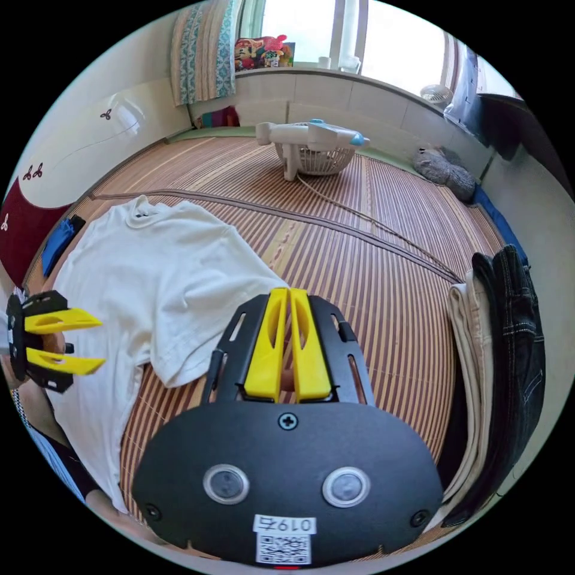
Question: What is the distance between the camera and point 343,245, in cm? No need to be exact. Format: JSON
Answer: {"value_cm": 30}

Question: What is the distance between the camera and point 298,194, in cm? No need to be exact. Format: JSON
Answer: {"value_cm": 41}

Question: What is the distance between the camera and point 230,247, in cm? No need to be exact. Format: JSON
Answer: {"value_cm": 28}

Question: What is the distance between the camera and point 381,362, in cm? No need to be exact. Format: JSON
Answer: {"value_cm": 20}

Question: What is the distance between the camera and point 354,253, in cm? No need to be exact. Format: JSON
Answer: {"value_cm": 30}

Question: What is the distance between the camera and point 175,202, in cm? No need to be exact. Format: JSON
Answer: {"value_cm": 37}

